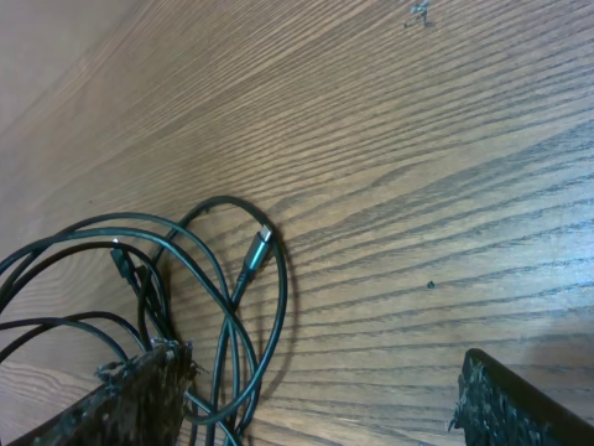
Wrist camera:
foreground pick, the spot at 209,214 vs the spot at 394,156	The spot at 394,156
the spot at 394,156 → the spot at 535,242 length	7.6 cm
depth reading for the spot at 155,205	34.7 cm
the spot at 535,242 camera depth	14.8 cm
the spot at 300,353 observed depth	21.9 cm
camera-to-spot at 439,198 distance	17.6 cm
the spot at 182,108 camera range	34.0 cm
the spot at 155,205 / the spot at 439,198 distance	25.0 cm
